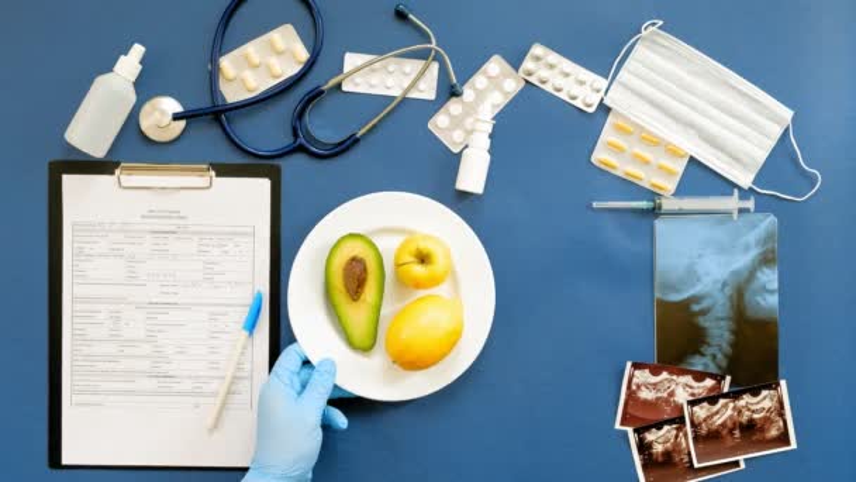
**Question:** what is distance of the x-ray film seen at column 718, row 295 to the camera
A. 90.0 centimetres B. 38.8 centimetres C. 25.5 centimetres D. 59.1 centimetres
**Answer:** A

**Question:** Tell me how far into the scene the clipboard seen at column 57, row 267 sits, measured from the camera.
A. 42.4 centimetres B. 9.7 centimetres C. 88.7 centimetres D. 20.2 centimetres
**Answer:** C

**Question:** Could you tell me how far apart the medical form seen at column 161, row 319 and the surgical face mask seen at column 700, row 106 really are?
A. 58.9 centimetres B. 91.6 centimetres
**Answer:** A

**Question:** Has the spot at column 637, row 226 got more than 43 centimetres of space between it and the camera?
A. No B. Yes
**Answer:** B

